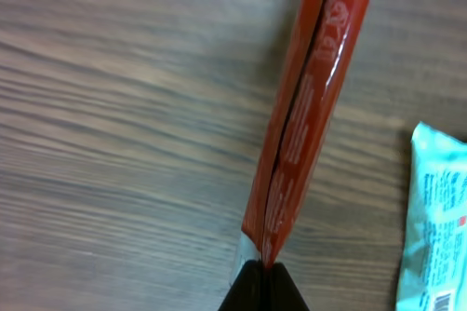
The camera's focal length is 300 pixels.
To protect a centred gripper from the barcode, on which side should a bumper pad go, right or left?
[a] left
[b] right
b

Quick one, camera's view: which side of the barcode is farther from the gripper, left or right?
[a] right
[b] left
a

